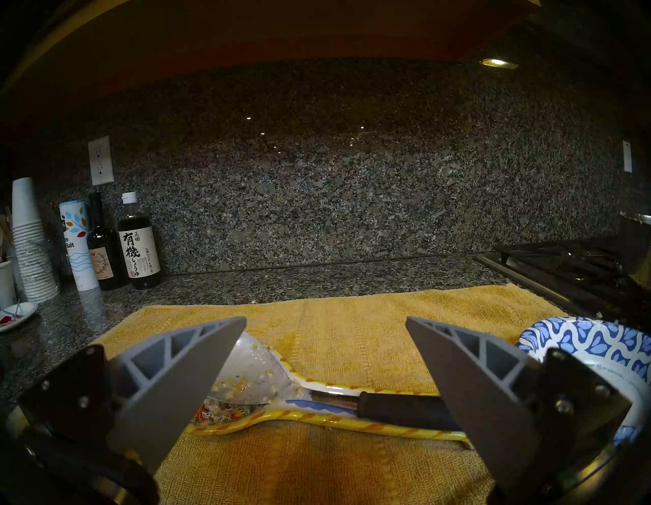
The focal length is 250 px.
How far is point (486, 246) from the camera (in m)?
0.599
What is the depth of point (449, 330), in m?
0.086
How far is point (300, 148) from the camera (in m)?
0.520
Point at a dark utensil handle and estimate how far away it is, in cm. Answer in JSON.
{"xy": [412, 411], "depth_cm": 14.9}
